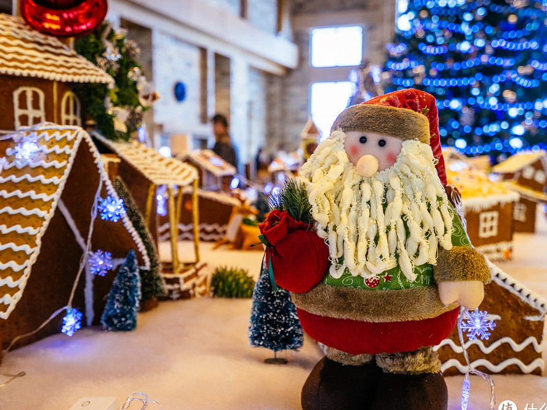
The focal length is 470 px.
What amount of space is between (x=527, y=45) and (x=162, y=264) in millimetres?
6022

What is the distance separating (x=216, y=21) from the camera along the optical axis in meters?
9.11

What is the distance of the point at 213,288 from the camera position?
283 centimetres

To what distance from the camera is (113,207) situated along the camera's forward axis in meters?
2.03

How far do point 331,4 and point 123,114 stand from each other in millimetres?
11108

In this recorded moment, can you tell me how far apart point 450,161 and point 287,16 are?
958 centimetres

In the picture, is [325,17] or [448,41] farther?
[325,17]

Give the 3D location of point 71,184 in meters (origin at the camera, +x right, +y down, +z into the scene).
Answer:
(-0.88, -0.09, 2.04)

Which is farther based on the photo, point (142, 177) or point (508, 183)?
point (508, 183)

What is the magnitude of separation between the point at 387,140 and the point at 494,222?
2.33 m

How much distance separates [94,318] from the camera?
2.33 m

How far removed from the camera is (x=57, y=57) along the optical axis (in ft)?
7.33

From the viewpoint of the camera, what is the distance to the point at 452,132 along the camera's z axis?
22.2 ft

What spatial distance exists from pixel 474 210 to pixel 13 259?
2665 millimetres

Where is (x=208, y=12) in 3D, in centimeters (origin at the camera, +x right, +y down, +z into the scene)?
(-122, -361, 882)

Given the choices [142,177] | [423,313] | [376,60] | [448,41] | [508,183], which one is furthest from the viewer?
[376,60]

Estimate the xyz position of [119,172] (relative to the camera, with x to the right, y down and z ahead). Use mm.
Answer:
(-887, -185, 2707)

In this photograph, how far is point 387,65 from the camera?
283 inches

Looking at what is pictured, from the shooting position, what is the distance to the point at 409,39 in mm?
6902

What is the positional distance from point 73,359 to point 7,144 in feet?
2.98

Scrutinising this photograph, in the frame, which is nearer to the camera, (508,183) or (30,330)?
(30,330)

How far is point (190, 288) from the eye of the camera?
282 cm

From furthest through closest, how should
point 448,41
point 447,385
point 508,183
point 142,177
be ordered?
1. point 448,41
2. point 508,183
3. point 142,177
4. point 447,385
